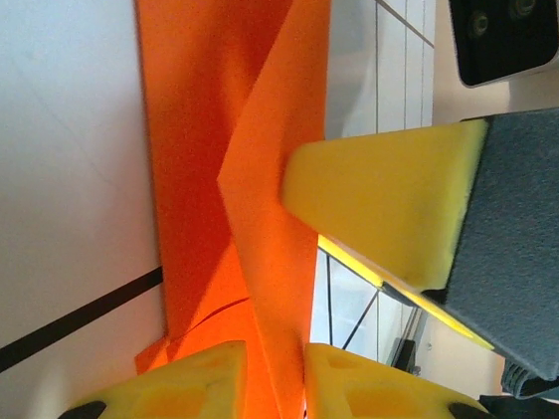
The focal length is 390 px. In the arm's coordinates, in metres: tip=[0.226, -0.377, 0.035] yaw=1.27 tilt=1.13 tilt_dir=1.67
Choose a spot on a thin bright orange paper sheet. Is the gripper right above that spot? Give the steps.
Thin bright orange paper sheet: pixel (234, 47)
Where the gripper would land: (191, 342)
Gap right in the image ≈ 0.017 m
Gap up in the image ≈ 0.080 m
Image right, in the arm's axes = (cos(yaw), sin(yaw)) = (cos(1.27), sin(1.27)) = (0.296, 0.955)
Image up, in the arm's axes = (-sin(yaw), cos(yaw)) = (-0.955, 0.296)
Move = gap right × image right + gap up × image up = 0.017 × (0.296, 0.955) + 0.080 × (-0.955, 0.296) = (-0.071, 0.040) m
New position = tip + move = (0.226, -0.377) + (-0.071, 0.040) = (0.155, -0.337) m
Length of the move = √((-0.071)² + 0.040²) = 0.081 m
Lined up (within 0.02 m)? 0.081 ≥ 0.02, so no
